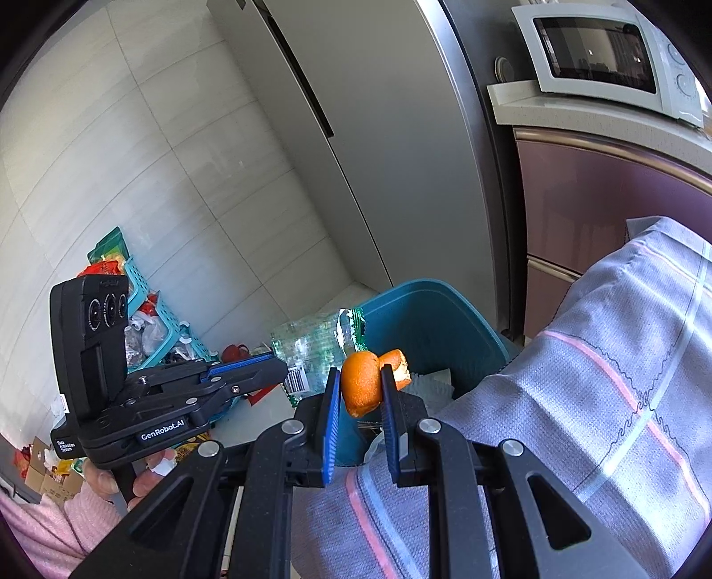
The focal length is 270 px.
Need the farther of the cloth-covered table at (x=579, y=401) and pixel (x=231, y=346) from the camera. Pixel (x=231, y=346).
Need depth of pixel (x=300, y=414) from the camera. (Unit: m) Roughly 0.089m.
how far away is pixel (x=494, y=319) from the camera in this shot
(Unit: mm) Roughly 732mm.
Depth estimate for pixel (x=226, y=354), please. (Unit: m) Roughly 1.268m.
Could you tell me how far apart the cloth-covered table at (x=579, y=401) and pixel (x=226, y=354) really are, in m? Roughly 1.418m.
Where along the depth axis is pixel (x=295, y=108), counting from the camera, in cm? Roughly 74.8cm.
